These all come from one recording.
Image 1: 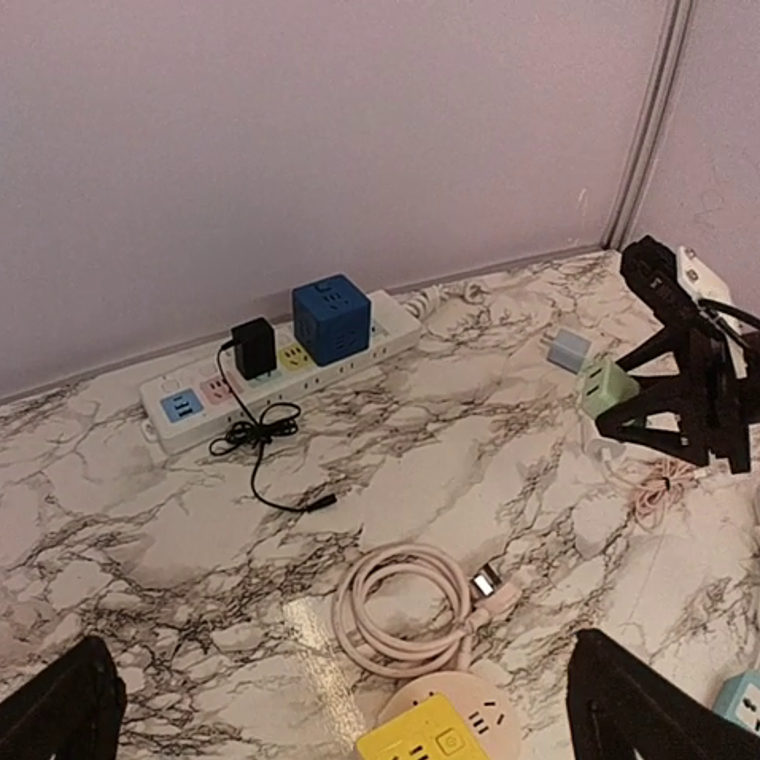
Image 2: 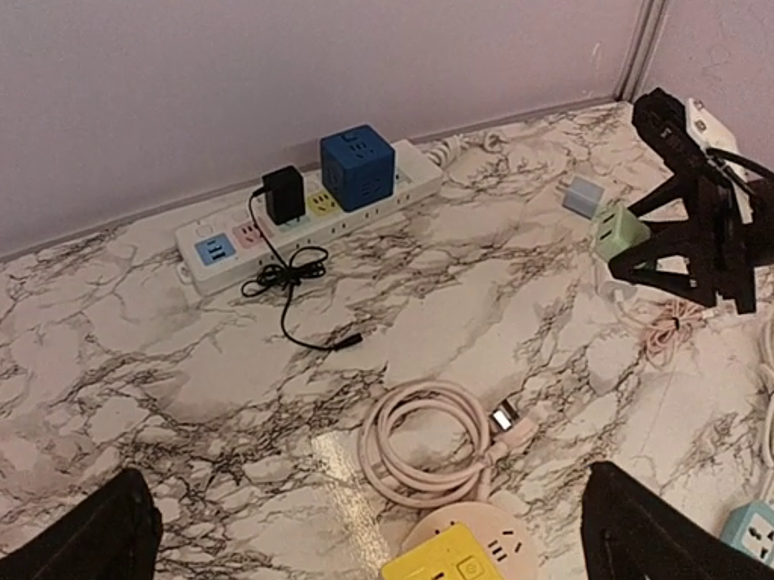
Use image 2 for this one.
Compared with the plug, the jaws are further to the left in the image.
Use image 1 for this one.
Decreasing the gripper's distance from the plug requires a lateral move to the right.
